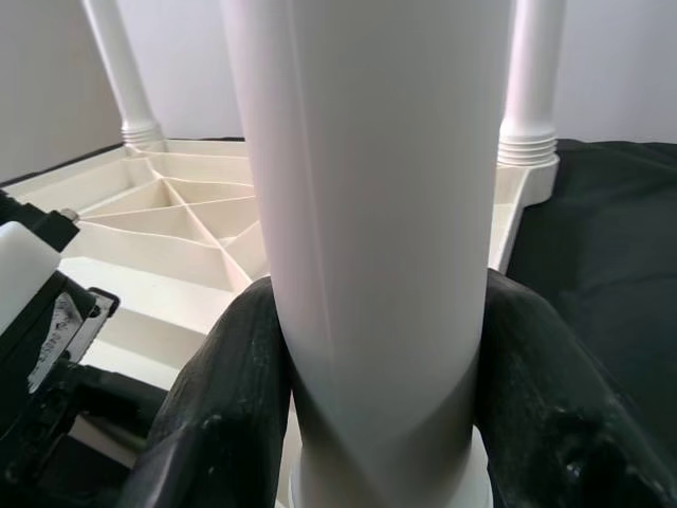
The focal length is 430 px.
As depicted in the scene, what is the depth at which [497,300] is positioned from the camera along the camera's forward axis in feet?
0.226

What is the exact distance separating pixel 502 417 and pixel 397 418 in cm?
1.6

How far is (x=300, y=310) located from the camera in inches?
2.44

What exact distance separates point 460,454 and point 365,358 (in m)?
0.029

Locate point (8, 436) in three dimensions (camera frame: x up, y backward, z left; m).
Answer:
(-0.045, -0.102, 0.079)

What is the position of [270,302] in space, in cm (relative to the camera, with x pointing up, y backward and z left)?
(-0.9, -7.1, 1.2)

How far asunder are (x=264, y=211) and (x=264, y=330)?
1.9 centimetres

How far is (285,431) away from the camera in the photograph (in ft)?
0.232

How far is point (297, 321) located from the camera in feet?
0.208

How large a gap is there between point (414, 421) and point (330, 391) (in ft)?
0.044

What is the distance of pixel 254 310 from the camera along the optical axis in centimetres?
6.8

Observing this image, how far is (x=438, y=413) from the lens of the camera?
0.065m

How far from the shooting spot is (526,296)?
0.068 meters

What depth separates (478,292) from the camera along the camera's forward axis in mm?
63

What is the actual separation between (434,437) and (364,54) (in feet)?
0.185

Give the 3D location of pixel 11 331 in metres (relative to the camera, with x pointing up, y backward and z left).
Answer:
(-0.019, -0.094, 0.073)

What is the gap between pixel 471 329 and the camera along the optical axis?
0.209ft
